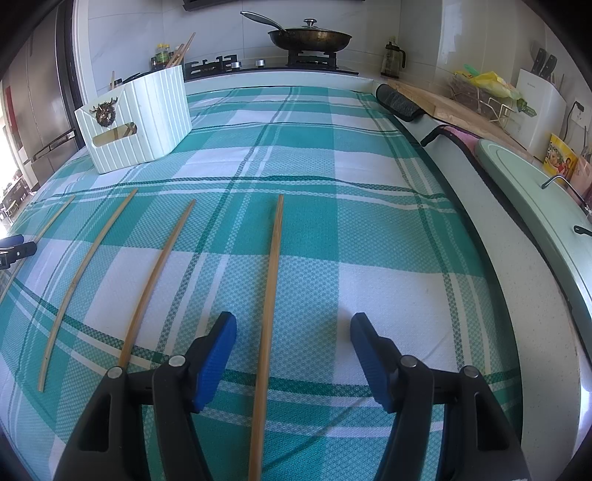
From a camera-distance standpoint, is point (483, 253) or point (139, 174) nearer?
point (483, 253)

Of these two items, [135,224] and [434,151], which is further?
[434,151]

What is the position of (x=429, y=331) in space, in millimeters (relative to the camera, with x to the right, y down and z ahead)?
(81, 44, 111)

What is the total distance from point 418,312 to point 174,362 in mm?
130

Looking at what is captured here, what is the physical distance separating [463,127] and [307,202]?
23.9cm

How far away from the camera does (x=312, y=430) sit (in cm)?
8.4

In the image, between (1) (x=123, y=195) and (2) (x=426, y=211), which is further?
(1) (x=123, y=195)

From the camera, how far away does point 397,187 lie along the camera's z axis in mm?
199

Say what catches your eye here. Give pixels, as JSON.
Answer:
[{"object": "cutting board", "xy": [462, 110]}, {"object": "frying pan", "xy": [310, 37]}, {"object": "green sink cover", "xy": [536, 207]}]

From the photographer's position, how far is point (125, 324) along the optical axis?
0.11m

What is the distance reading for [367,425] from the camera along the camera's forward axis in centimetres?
8.3

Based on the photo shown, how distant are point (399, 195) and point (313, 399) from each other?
0.596 ft

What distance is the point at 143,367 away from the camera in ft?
0.32

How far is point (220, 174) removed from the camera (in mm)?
215

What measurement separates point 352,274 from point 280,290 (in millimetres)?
46

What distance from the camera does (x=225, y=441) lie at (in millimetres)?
78

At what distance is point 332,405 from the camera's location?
3.61 inches

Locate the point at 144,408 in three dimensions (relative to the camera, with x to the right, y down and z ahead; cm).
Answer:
(-8.0, 8.2, 8.3)
